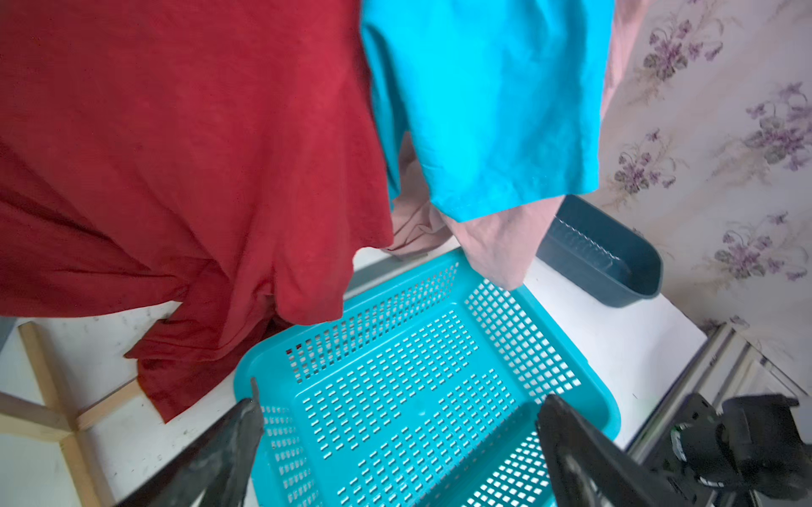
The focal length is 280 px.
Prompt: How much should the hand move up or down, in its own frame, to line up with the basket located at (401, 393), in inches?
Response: down: 9.7 inches

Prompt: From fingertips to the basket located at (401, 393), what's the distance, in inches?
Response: roughly 12.5 inches

